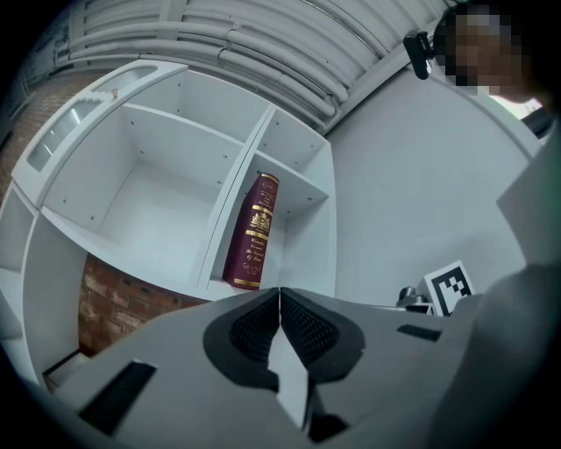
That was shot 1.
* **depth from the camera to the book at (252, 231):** 21.5 cm.
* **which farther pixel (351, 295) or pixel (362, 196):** Pixel (362, 196).
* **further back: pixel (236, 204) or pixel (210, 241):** Pixel (236, 204).
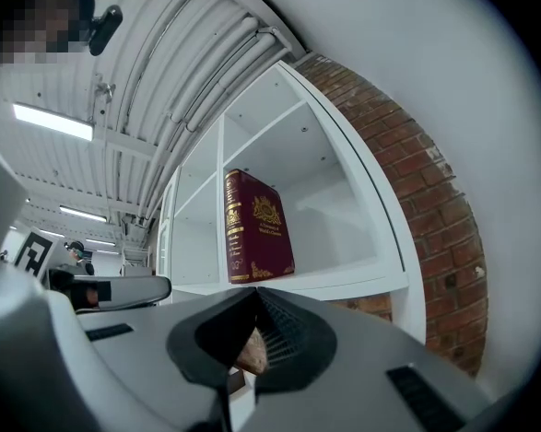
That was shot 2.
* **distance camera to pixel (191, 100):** 80.3 cm.
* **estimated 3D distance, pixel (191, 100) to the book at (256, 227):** 120.8 cm.
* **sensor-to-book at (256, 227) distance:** 25.8 cm.
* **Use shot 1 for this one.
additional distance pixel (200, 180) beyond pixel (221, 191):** 18.7 cm.
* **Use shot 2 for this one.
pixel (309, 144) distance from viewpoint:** 32.7 cm.
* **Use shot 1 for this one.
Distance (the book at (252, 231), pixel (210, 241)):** 7.2 cm.
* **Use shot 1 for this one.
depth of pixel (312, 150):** 56.5 cm.
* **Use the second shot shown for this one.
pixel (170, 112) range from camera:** 88.0 cm.
